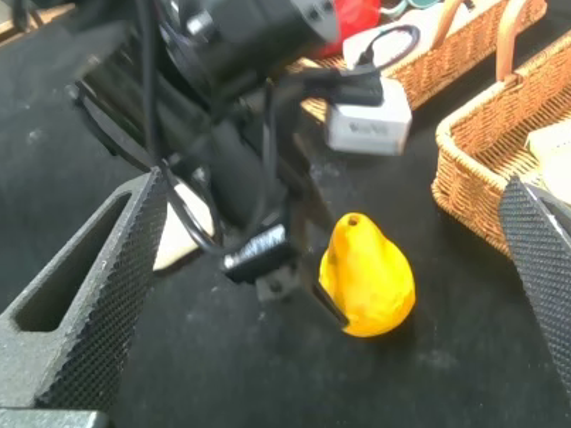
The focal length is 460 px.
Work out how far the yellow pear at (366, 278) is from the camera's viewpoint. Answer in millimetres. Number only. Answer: 299
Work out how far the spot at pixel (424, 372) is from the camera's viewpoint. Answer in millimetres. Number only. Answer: 309
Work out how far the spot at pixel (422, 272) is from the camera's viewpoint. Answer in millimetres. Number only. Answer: 354
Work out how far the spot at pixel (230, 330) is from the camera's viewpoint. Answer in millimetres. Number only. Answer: 355
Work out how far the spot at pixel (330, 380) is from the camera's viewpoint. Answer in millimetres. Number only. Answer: 318
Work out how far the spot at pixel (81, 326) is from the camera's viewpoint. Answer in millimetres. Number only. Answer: 81
